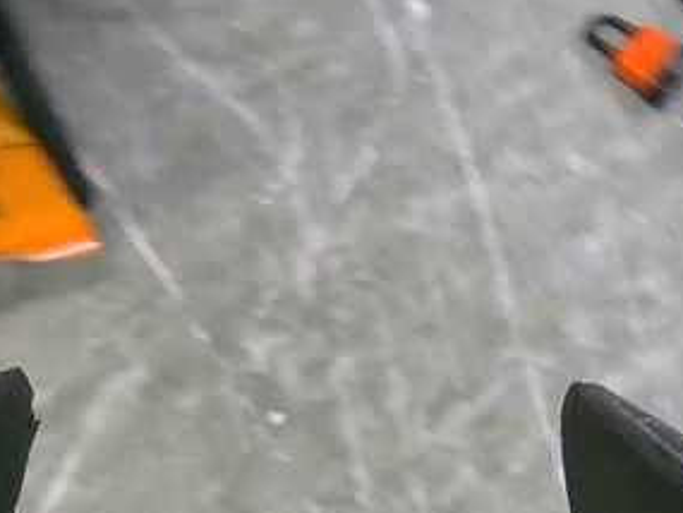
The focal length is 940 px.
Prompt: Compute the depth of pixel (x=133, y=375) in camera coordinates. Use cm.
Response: 45.4 centimetres

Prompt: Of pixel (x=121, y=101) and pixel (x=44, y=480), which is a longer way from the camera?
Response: pixel (x=121, y=101)

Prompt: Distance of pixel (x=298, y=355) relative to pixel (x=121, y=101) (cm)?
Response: 17.3 centimetres

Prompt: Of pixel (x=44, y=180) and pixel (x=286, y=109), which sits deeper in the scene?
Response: pixel (x=286, y=109)

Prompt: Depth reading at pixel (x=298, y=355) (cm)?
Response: 47.7 centimetres

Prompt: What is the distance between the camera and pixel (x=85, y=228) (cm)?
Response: 43.9 centimetres

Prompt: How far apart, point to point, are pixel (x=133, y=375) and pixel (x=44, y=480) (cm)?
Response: 6.4 centimetres

